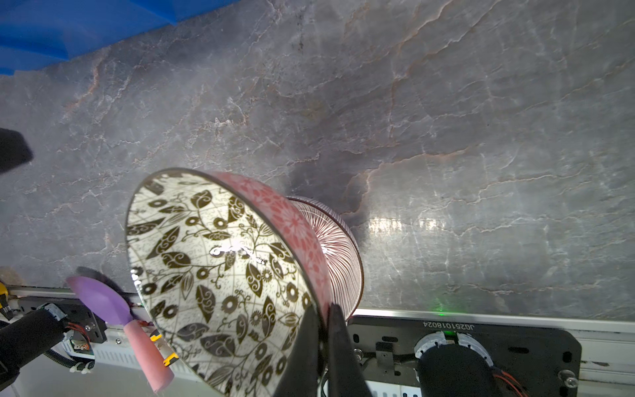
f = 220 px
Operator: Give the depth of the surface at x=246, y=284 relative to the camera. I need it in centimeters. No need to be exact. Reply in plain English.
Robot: Relative to the camera, the surface at x=246, y=284 sits at a depth of 15 cm.
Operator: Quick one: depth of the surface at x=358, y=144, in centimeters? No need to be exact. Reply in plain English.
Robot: The range from the camera to the surface at x=358, y=144 is 20 cm.
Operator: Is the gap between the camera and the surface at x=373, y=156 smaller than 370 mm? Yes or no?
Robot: Yes.
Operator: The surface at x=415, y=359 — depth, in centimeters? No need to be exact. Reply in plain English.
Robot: The z-distance from the camera to the surface at x=415, y=359 is 21 cm.
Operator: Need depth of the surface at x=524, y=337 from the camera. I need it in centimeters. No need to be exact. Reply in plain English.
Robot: In camera coordinates, the surface at x=524, y=337 has a depth of 20 cm.
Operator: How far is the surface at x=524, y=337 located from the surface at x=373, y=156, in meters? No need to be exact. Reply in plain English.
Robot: The surface at x=524, y=337 and the surface at x=373, y=156 are 0.20 m apart.
